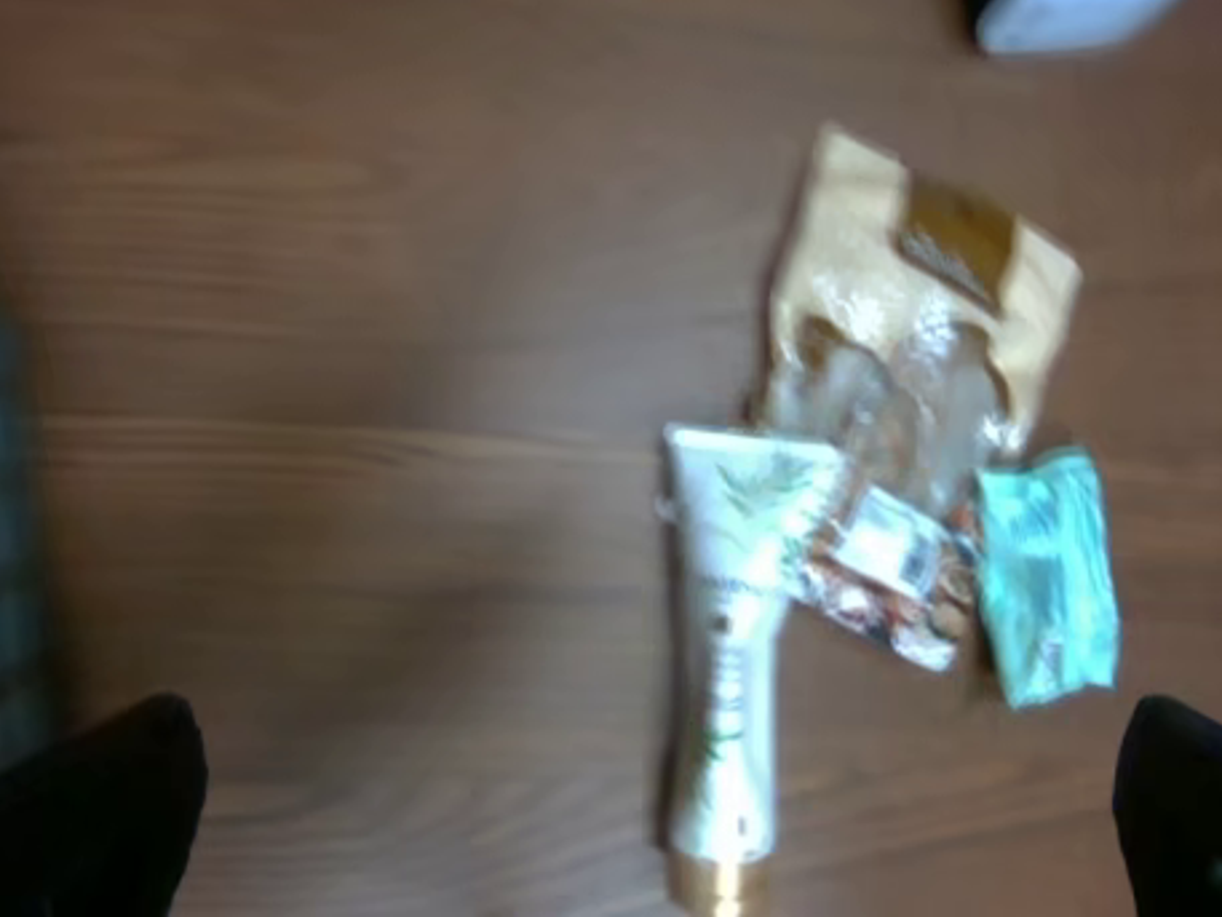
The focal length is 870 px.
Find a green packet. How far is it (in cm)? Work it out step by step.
Location: (1049, 597)
Edge pixels: (1028, 468), (1061, 693)
Span in the image = √((1061 − 1028)² + (693 − 468)²) = 227 px
Physical span ≈ 11.7 cm
Distance = focal length × physical span / span in the image = 870 × 11.7 / 227 = 44.8 cm
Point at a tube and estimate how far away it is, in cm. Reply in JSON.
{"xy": [752, 485], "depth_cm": 40.3}
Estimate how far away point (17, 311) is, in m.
0.380
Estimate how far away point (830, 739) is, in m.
0.439
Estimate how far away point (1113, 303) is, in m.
0.472
